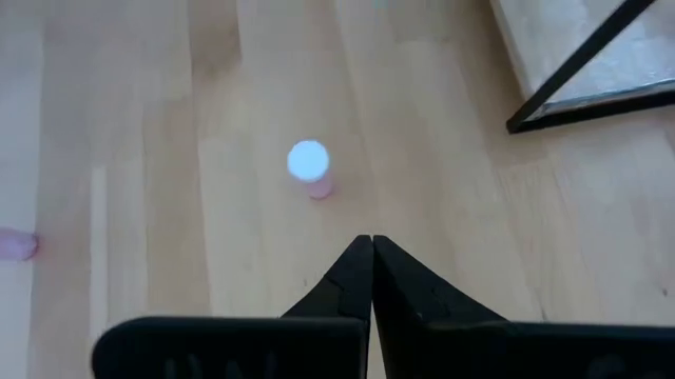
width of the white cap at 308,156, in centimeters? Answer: ~2.7 centimeters.
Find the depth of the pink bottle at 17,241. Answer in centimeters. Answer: ~25.9 centimeters.
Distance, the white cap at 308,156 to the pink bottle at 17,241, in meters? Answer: ~0.239 meters.
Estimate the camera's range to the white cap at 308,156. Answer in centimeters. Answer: ~21.8 centimeters.
